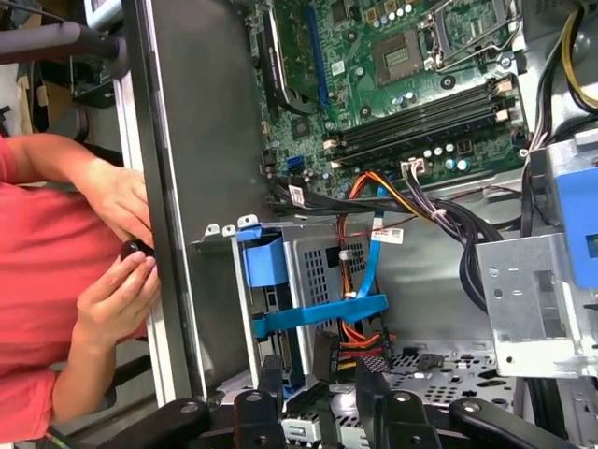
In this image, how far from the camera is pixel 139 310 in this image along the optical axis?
1.650ft

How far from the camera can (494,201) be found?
1.007 ft

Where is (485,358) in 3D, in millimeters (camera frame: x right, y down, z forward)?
(156, 107, 303)

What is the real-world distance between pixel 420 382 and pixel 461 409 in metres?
0.194

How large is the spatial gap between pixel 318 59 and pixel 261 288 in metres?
0.243

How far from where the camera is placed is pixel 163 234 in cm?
27.5

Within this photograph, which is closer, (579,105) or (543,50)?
(579,105)

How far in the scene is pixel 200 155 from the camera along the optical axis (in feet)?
1.030

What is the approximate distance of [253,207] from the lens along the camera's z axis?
0.377 metres

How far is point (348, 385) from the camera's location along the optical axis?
0.263m

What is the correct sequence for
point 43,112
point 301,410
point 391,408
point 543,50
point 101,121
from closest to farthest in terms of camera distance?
point 391,408 < point 301,410 < point 543,50 < point 43,112 < point 101,121

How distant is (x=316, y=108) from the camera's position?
0.364 meters

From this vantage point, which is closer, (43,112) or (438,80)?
(438,80)

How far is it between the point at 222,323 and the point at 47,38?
508 mm

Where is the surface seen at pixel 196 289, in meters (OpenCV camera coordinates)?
(-0.075, 0.045, 0.277)

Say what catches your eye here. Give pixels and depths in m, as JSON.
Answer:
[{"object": "disk", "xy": [311, 273], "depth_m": 0.268}]

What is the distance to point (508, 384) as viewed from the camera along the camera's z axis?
0.248 metres

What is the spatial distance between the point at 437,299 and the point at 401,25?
0.250 meters
